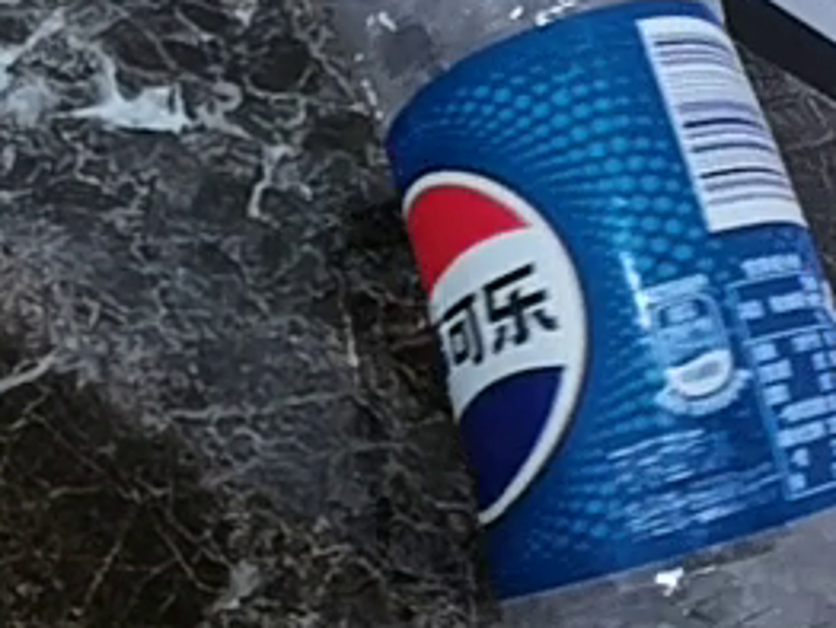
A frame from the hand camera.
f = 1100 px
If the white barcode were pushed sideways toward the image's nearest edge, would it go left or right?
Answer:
right
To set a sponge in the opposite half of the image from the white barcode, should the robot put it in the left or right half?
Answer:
left
